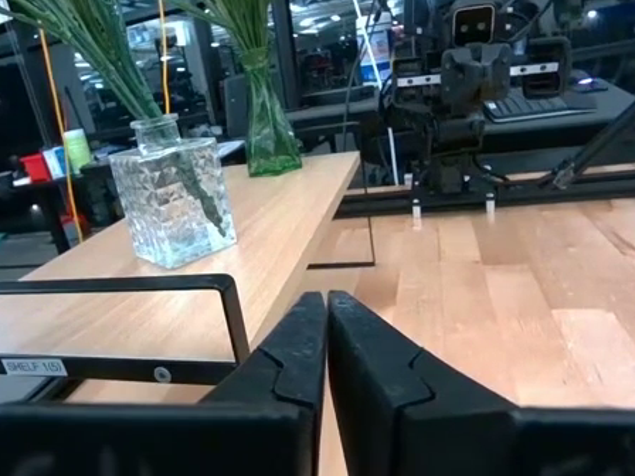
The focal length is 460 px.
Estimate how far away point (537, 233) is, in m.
0.591
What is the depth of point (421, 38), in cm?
56.6
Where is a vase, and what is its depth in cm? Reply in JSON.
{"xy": [169, 174], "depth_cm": 26.4}
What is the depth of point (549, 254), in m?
0.531
